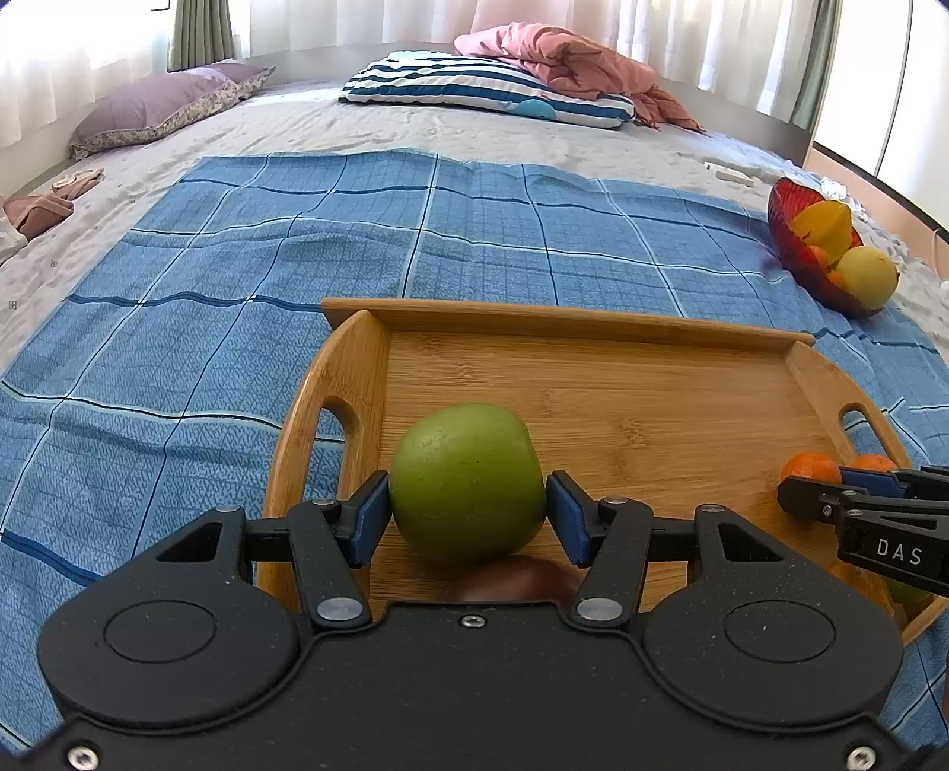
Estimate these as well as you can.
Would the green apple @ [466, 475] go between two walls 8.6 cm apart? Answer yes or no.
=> yes
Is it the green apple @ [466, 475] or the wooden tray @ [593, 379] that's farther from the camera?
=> In this photo, of the green apple @ [466, 475] and the wooden tray @ [593, 379], the more distant one is the wooden tray.
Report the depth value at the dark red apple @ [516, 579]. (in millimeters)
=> The camera sees the dark red apple @ [516, 579] at a depth of 120 mm.
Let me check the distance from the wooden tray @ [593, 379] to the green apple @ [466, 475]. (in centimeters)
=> The segment joining the wooden tray @ [593, 379] and the green apple @ [466, 475] has a length of 14.2 cm.
